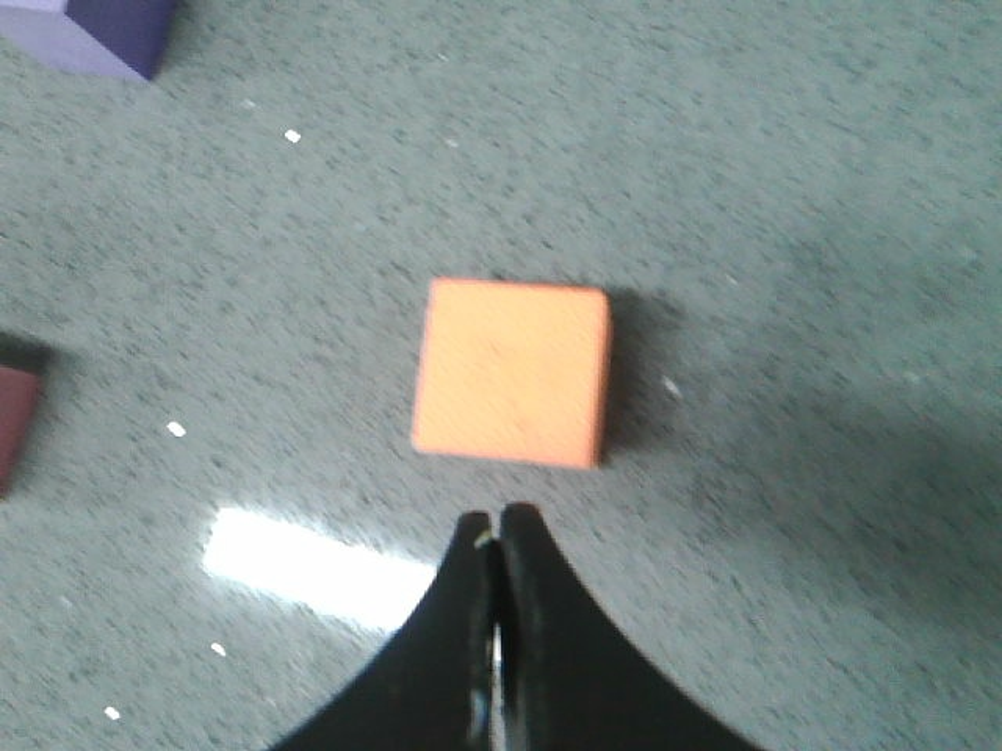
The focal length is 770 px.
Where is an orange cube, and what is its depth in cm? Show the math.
Pixel: (512, 373)
Edges: (419, 361), (606, 380)
Size in pixels = √((606 − 419)² + (380 − 361)²) = 188 px
Real size ≈ 6.3 cm
Distance = focal length × real size ÷ size in pixels = 770 × 6.3 ÷ 188 = 25.8 cm
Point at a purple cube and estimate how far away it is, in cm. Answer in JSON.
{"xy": [94, 32], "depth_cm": 32.9}
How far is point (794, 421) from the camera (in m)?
0.294
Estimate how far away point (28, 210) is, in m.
0.369
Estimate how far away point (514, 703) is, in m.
0.092
